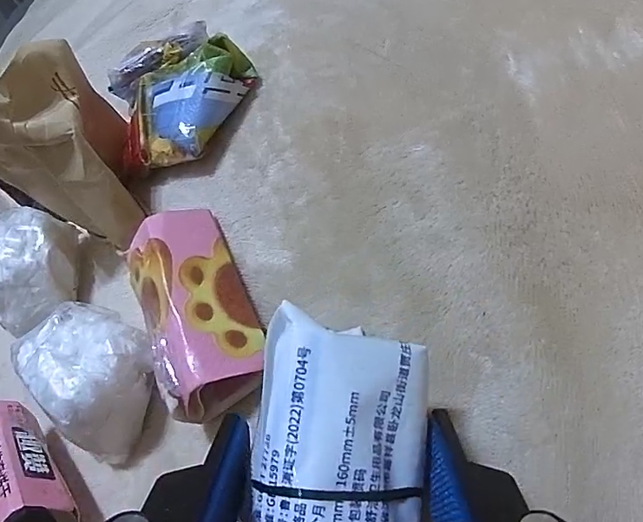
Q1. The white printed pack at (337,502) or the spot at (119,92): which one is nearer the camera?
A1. the white printed pack at (337,502)

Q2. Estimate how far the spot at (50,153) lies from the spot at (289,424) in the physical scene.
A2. 135 millimetres

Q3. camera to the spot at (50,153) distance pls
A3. 170 millimetres

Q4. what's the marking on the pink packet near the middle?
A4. it has yellow and brown paw shapes on it.

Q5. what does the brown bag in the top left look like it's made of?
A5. it looks like it's made of paper.

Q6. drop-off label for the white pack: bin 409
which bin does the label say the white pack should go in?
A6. bin 409

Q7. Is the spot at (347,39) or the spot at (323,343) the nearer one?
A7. the spot at (323,343)

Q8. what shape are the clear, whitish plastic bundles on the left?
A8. roundish and lumpy

